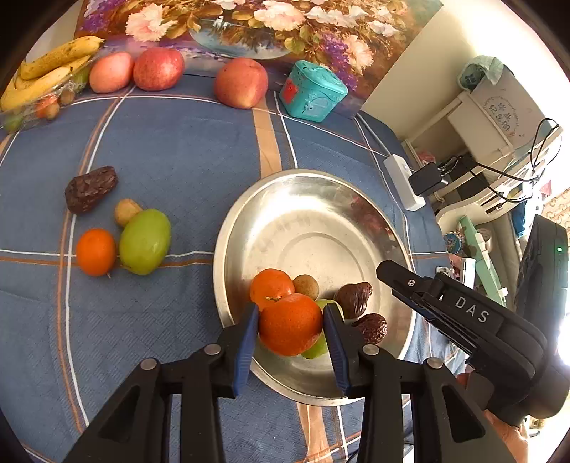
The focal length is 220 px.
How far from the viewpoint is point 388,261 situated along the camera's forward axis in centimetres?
16.6

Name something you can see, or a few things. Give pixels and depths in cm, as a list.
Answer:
- teal box (311, 90): 25.7 cm
- held orange (290, 327): 10.6 cm

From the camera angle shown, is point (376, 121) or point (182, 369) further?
point (376, 121)

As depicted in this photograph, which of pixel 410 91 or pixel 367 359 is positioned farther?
pixel 410 91

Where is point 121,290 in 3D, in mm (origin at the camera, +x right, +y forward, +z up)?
(-131, 133, -32)

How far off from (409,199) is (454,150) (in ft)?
1.716

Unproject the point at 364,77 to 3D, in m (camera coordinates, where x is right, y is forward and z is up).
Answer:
(0.148, 0.309, 0.338)

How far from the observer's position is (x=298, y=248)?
0.223m

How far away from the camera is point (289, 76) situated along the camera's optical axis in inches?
10.74

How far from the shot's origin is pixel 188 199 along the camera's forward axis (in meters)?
0.182

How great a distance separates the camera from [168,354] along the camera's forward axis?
0.438 ft

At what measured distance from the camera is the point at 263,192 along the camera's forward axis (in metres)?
0.189

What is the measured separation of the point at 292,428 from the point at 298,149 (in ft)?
1.034

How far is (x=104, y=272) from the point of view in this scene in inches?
4.68

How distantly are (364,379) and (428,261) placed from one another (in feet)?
1.186

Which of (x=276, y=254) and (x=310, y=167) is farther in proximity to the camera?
(x=310, y=167)

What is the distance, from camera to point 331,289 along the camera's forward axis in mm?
224

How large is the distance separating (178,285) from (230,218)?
68 millimetres
